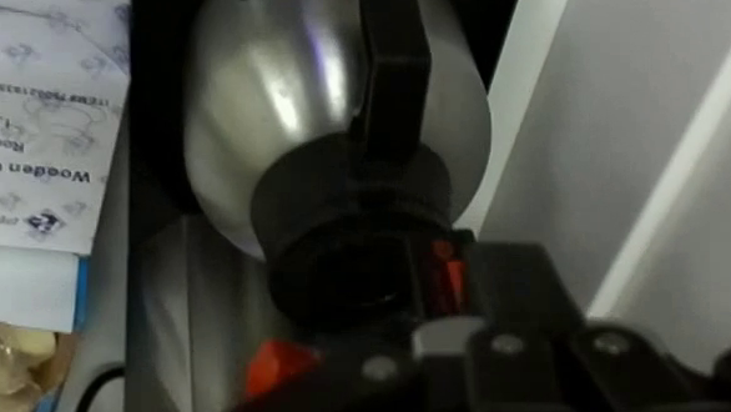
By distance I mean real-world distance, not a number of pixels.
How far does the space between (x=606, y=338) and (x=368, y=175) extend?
0.922 ft

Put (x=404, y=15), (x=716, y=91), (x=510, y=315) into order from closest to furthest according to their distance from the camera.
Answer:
(x=510, y=315) → (x=404, y=15) → (x=716, y=91)

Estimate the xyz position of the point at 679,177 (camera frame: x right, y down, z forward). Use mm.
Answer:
(158, -14, 467)

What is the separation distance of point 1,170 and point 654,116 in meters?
0.356

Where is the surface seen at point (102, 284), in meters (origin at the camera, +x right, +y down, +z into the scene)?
(-0.180, 0.053, 0.621)

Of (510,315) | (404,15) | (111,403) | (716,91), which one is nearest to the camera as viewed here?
(510,315)

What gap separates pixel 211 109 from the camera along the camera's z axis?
461 millimetres

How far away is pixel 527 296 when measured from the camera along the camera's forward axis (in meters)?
0.146

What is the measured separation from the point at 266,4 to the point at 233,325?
17.5 cm

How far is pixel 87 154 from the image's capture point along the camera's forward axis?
19.98 inches

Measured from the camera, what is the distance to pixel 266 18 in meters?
0.462

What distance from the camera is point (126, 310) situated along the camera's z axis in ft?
1.909

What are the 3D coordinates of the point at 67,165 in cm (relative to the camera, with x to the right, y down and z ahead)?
(-16.8, -2.3, 51.1)

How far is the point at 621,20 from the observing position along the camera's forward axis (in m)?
0.506

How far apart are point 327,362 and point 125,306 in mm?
546

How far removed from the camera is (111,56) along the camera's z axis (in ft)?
1.580

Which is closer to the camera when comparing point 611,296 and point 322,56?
point 322,56

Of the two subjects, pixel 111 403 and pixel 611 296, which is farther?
pixel 111 403

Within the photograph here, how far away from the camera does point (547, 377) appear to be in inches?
4.76

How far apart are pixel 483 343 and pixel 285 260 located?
0.952 ft

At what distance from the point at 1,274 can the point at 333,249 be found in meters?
0.254

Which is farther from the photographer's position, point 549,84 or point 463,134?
point 549,84

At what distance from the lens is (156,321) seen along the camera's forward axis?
57.3cm
